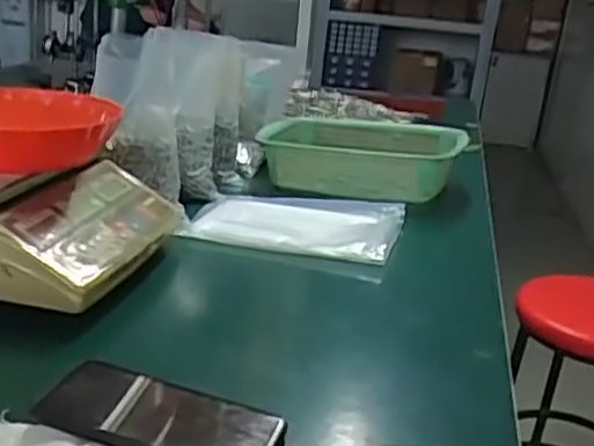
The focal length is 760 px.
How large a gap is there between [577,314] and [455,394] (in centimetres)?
92.5

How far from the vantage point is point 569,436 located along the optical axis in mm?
1846

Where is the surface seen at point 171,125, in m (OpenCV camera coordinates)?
(-0.164, -0.127, 0.993)

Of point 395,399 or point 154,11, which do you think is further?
point 154,11

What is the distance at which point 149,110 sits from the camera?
970mm

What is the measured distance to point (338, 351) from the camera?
674 mm

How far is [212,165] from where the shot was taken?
1.07m

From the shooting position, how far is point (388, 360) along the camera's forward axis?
2.135 ft

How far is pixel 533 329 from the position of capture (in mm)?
1548

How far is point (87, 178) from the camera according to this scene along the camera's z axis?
80.8cm

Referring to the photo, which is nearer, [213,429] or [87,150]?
[213,429]

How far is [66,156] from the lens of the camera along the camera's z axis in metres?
0.77

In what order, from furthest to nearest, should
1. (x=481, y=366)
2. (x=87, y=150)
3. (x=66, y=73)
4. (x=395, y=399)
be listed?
1. (x=66, y=73)
2. (x=87, y=150)
3. (x=481, y=366)
4. (x=395, y=399)

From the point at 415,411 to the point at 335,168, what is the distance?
558 millimetres

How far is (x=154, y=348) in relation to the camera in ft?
2.40

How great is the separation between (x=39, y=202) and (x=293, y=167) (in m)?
0.45

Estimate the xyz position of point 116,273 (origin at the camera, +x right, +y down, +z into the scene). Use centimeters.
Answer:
(-16.9, 4.8, 70.4)

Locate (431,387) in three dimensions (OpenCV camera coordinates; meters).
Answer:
(0.107, 0.132, 0.612)

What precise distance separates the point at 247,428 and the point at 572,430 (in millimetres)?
1525

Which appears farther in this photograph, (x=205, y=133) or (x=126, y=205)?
(x=205, y=133)

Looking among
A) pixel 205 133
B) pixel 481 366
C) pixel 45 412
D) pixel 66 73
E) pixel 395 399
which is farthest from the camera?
pixel 66 73

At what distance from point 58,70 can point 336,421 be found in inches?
49.63

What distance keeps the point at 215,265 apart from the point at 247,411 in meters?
0.34
